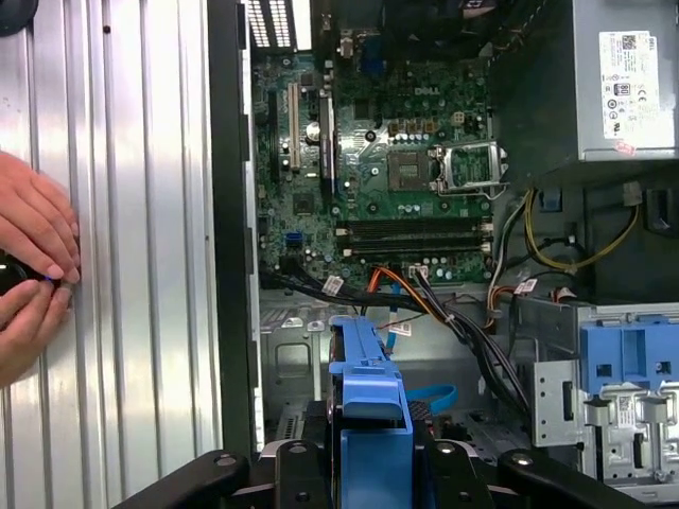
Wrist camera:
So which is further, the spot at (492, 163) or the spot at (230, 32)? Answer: The spot at (492, 163).
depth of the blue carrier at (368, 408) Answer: 12.5 centimetres.
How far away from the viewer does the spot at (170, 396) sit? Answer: 44.8 centimetres.
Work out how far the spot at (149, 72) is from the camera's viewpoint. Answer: 44.9 centimetres.
